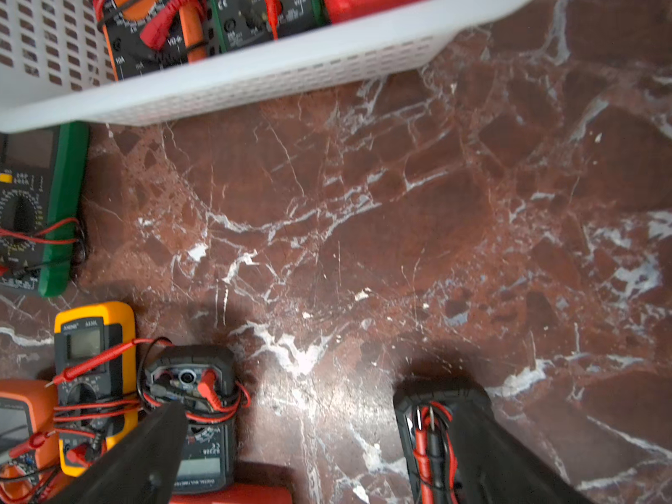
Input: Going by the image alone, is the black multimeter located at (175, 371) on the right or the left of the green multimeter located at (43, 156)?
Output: right
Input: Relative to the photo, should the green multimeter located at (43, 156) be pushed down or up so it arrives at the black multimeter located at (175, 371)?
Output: down
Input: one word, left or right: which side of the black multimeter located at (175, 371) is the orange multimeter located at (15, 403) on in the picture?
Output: left
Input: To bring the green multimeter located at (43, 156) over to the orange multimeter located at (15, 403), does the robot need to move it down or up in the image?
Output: down
